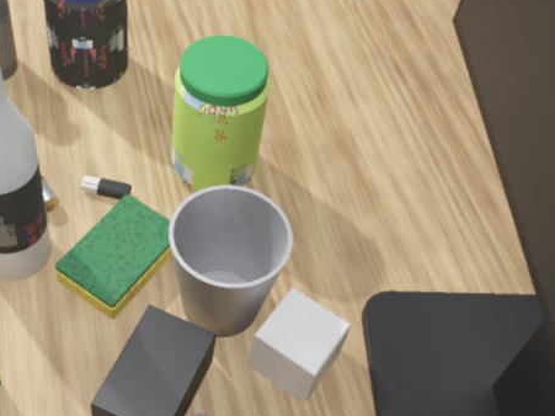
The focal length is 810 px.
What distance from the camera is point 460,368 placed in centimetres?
64.4

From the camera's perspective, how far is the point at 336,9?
2.958 feet

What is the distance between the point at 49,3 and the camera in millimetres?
702

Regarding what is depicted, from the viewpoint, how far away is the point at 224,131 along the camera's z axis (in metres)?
0.653

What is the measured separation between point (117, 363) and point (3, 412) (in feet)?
0.316

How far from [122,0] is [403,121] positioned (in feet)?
0.969

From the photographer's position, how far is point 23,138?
0.542 metres

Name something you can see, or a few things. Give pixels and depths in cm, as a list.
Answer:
- box [153, 380]: 56.4 cm
- jar [219, 112]: 63.7 cm

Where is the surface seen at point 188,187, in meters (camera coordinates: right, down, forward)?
(-0.080, -0.018, 0.726)

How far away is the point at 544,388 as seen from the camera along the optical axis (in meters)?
0.557

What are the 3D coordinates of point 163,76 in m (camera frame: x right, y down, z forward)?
(-0.115, -0.132, 0.805)

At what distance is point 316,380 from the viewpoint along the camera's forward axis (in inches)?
23.79

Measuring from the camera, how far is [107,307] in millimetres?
624
